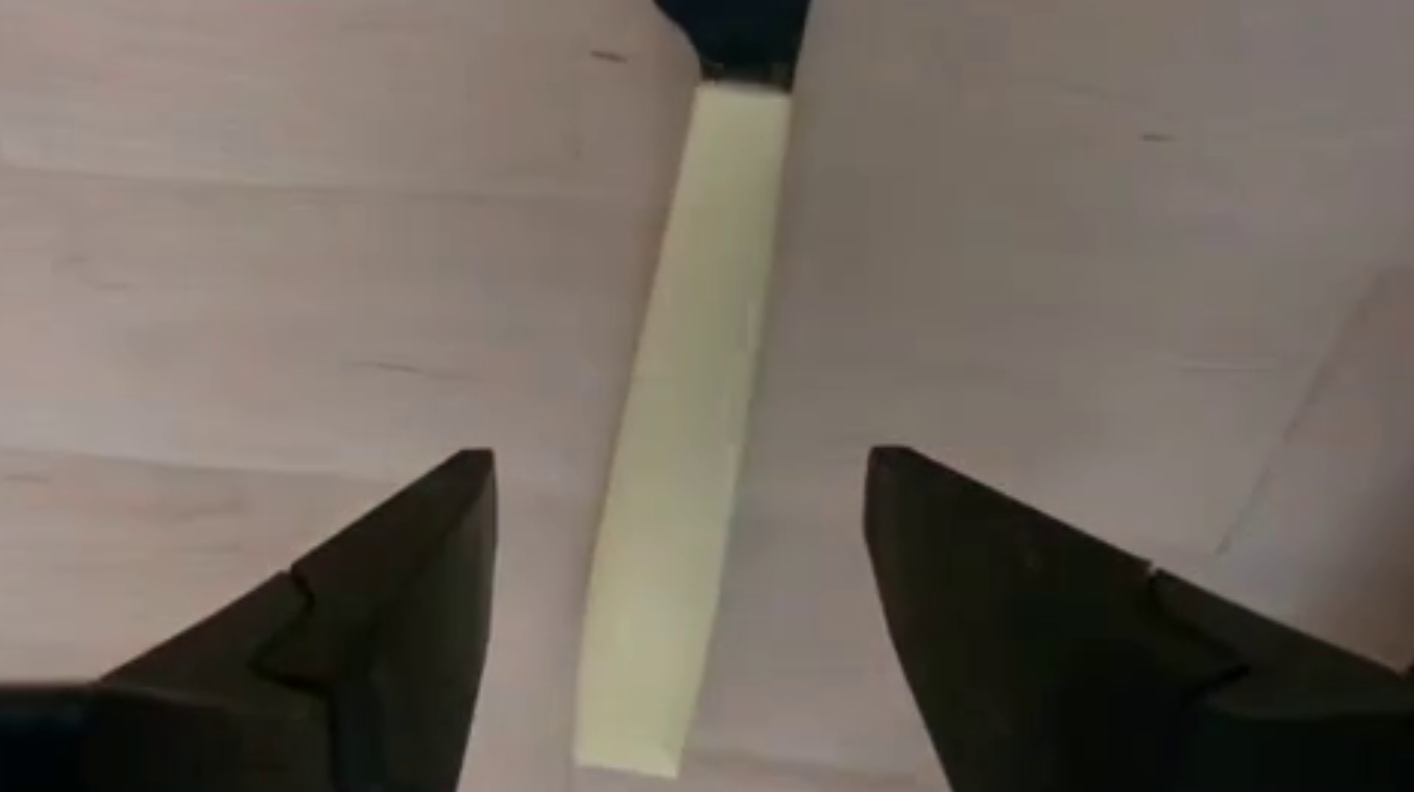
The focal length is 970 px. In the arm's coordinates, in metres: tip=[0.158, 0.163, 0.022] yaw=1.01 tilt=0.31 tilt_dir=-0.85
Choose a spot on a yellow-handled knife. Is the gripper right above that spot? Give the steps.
Yellow-handled knife: pixel (691, 409)
Going straight down, the gripper lands at: (682, 348)
Error right in the picture ≈ 0.001 m
Error up in the picture ≈ -0.010 m
Picture right, in the arm's axes = (cos(yaw), sin(yaw)) = (cos(1.01), sin(1.01)) = (0.532, 0.847)
Picture up, in the arm's axes = (-sin(yaw), cos(yaw)) = (-0.847, 0.532)
Move = error right * picture right + error up * picture up = 0.001 * (0.532, 0.847) + (-0.010) * (-0.847, 0.532) = (0.009, -0.004) m
Goal = tip + move = (0.158, 0.163) + (0.009, -0.004) = (0.167, 0.159) m
Length of the move = sqrt(0.009^2 + (-0.004)^2) = 0.010 m
Lined up (within 0.02 m)? 0.010 < 0.02, so yes
